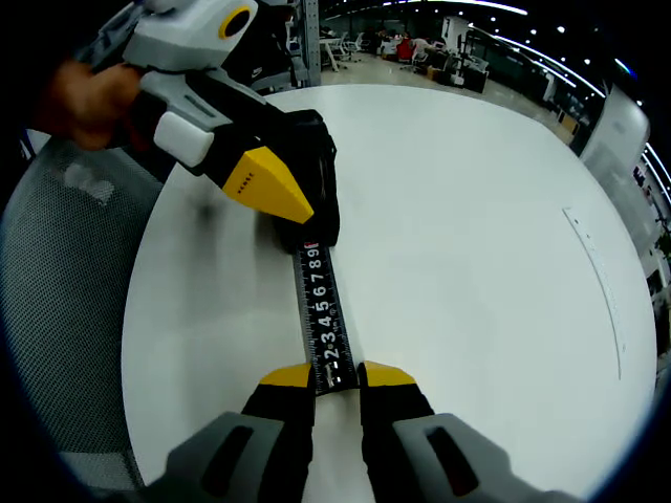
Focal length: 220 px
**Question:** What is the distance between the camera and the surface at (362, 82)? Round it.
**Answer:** Approximately 98 inches

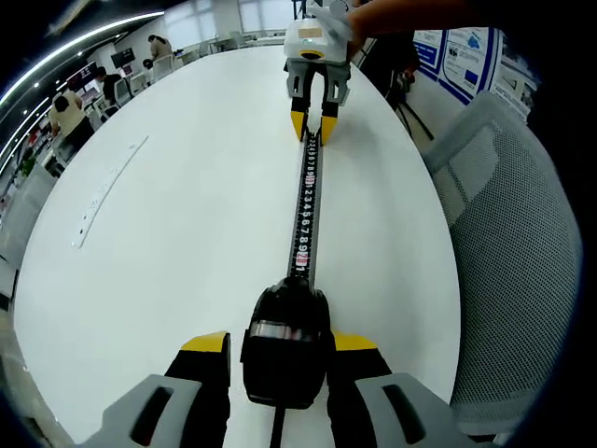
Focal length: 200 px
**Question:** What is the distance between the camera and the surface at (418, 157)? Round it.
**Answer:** Approximately 11 inches

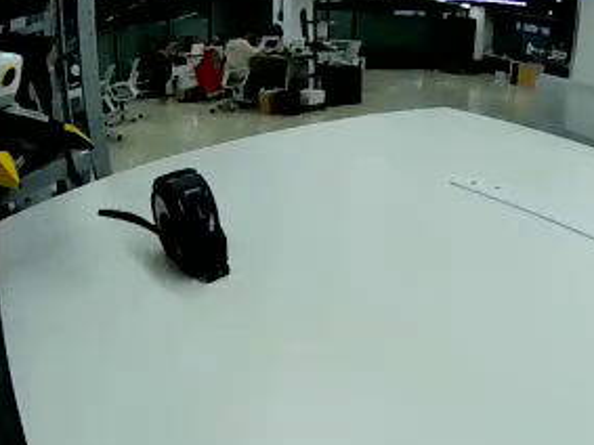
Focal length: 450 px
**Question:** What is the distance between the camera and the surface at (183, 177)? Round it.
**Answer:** Approximately 16 inches

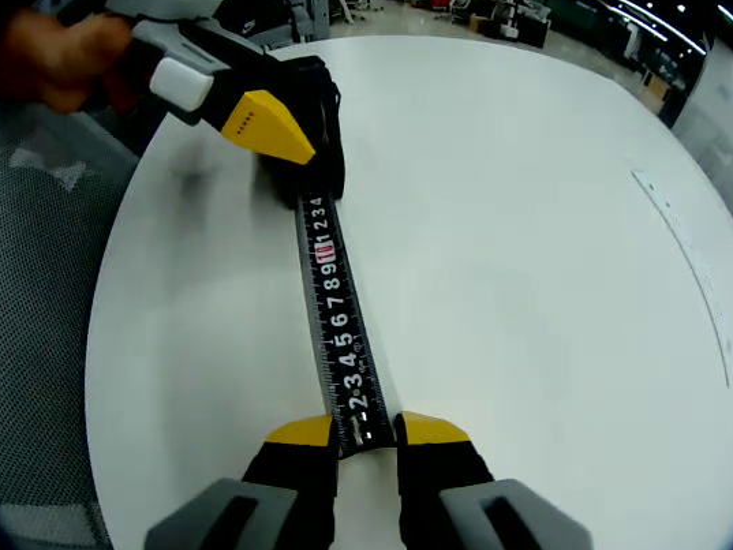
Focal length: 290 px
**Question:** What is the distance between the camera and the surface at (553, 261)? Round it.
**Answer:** Approximately 7 inches

